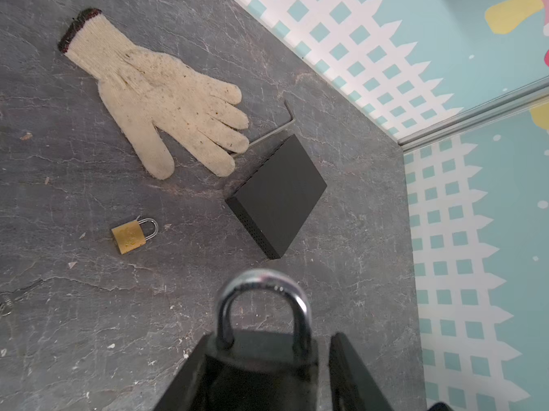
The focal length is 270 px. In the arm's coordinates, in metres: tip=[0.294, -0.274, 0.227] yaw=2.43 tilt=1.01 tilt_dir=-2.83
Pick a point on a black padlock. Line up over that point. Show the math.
Black padlock: pixel (262, 366)
Going straight down, the gripper lands at: (269, 352)
Gap right in the picture ~ -0.017 m
Gap up in the picture ~ 0.000 m
Picture right, in the arm's axes = (cos(yaw), sin(yaw)) = (cos(2.43), sin(2.43)) = (-0.757, 0.653)
Picture up, in the arm's axes = (-sin(yaw), cos(yaw)) = (-0.653, -0.757)
Move = gap right * picture right + gap up * picture up = -0.017 * (-0.757, 0.653) + 0.000 * (-0.653, -0.757) = (0.013, -0.011) m
New position = tip + move = (0.294, -0.274) + (0.013, -0.011) = (0.307, -0.285) m
Distance to move = sqrt(0.013**2 + (-0.011)**2) = 0.017 m
Lined up already (within 0.02 m)? 0.017 < 0.02, so yes
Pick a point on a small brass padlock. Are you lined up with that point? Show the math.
Small brass padlock: pixel (129, 236)
Going straight down, the gripper lands at: (269, 352)
Gap right in the picture ~ -0.003 m
Gap up in the picture ~ 0.070 m
Picture right, in the arm's axes = (cos(yaw), sin(yaw)) = (cos(2.43), sin(2.43)) = (-0.757, 0.653)
Picture up, in the arm's axes = (-sin(yaw), cos(yaw)) = (-0.653, -0.757)
Move = gap right * picture right + gap up * picture up = -0.003 * (-0.757, 0.653) + 0.070 * (-0.653, -0.757) = (-0.043, -0.055) m
New position = tip + move = (0.294, -0.274) + (-0.043, -0.055) = (0.251, -0.329) m
Distance to move = sqrt((-0.043)**2 + (-0.055)**2) = 0.070 m
Lined up (within 0.02 m)? 0.070 >= 0.02, so no
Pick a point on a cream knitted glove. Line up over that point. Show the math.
Cream knitted glove: pixel (154, 94)
Going straight down, the gripper lands at: (269, 352)
Gap right in the picture ~ -0.002 m
Gap up in the picture ~ 0.224 m
Picture right, in the arm's axes = (cos(yaw), sin(yaw)) = (cos(2.43), sin(2.43)) = (-0.757, 0.653)
Picture up, in the arm's axes = (-sin(yaw), cos(yaw)) = (-0.653, -0.757)
Move = gap right * picture right + gap up * picture up = -0.002 * (-0.757, 0.653) + 0.224 * (-0.653, -0.757) = (-0.145, -0.171) m
New position = tip + move = (0.294, -0.274) + (-0.145, -0.171) = (0.149, -0.445) m
Distance to move = sqrt((-0.145)**2 + (-0.171)**2) = 0.224 m
Lined up already (within 0.02 m)? 0.224 >= 0.02, so no
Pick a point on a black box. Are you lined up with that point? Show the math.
Black box: pixel (273, 202)
Going straight down, the gripper lands at: (269, 352)
Gap right in the picture ~ 0.163 m
Gap up in the picture ~ 0.133 m
Picture right, in the arm's axes = (cos(yaw), sin(yaw)) = (cos(2.43), sin(2.43)) = (-0.757, 0.653)
Picture up, in the arm's axes = (-sin(yaw), cos(yaw)) = (-0.653, -0.757)
Move = gap right * picture right + gap up * picture up = 0.163 * (-0.757, 0.653) + 0.133 * (-0.653, -0.757) = (-0.210, 0.006) m
New position = tip + move = (0.294, -0.274) + (-0.210, 0.006) = (0.084, -0.268) m
Distance to move = sqrt((-0.210)**2 + 0.006**2) = 0.210 m
Lined up (within 0.02 m)? 0.210 >= 0.02, so no
